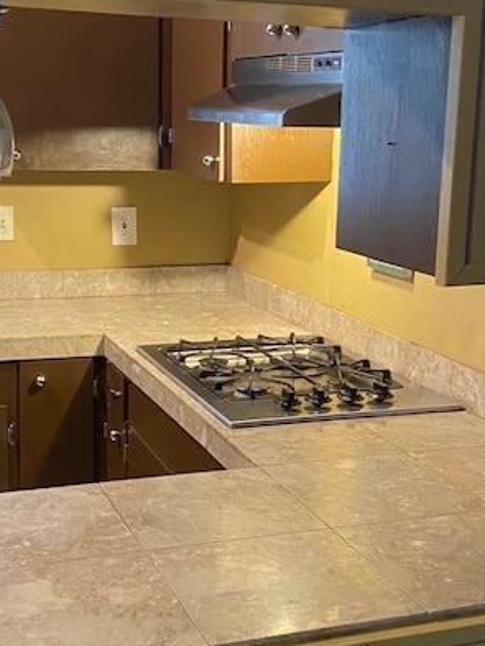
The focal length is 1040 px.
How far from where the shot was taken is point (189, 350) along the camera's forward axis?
107 inches

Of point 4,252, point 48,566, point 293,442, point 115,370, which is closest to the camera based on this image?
point 48,566

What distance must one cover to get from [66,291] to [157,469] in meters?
1.16

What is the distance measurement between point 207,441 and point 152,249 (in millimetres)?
1588

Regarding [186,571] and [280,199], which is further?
[280,199]

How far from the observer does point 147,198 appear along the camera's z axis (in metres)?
3.62

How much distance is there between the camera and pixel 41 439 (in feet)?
9.91

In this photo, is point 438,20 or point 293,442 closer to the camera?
point 438,20

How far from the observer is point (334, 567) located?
152cm

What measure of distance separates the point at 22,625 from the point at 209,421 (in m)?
0.89

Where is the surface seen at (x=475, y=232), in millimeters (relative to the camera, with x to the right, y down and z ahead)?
(308, -119, 1371)

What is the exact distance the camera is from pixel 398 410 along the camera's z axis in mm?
2289

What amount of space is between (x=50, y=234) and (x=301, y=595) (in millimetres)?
2282

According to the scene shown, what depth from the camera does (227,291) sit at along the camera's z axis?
370cm

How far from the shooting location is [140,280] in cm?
364

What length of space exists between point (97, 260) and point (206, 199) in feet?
1.48

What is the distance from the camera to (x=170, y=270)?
3687 mm

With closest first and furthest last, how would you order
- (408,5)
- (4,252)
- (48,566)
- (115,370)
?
(408,5) → (48,566) → (115,370) → (4,252)

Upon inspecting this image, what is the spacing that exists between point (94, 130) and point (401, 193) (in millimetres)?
1930

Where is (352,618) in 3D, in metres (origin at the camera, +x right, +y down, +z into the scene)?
(0.15, 0.40, 1.38)

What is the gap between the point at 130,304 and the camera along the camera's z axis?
3.43 meters

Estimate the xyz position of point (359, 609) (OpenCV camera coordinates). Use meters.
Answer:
(0.16, 0.39, 1.41)
